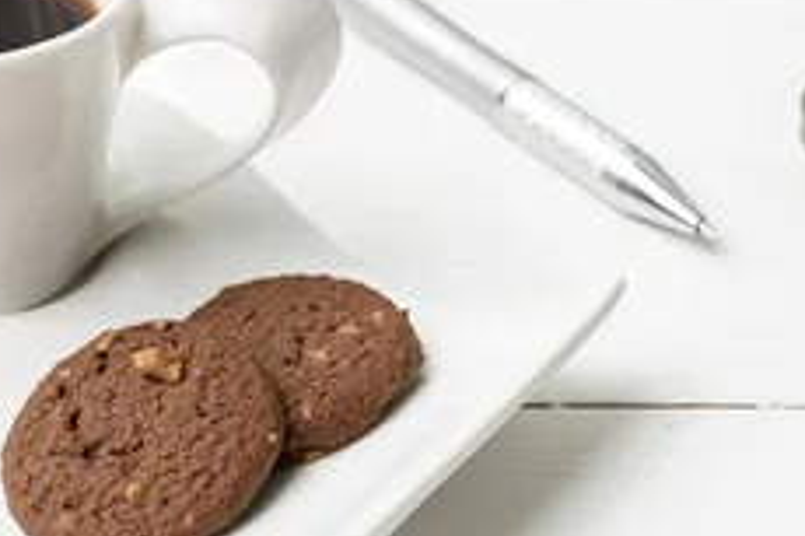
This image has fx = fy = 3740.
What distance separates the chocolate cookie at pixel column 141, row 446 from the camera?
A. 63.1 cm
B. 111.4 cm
A
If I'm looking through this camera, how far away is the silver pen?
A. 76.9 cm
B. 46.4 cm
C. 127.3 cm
A
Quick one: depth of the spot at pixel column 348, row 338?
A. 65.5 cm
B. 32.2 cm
A
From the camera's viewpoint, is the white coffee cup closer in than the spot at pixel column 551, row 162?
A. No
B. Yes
B
